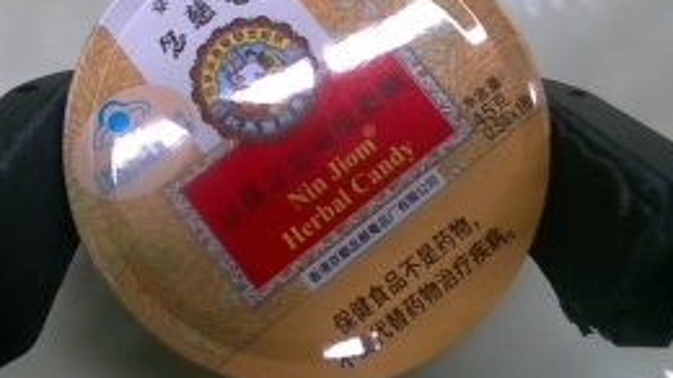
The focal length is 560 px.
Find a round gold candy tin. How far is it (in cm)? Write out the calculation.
Position in the image: (306, 125)
Endpoints: (66, 147), (547, 147)
Apparent size = 547 - 66 = 481 px
True size ≈ 6.3 cm
Depth = focal length * true size / apparent size = 560 * 6.3 / 481 = 7.3 cm
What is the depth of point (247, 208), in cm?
7.1
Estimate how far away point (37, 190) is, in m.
0.074
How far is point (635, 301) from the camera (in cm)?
6.7
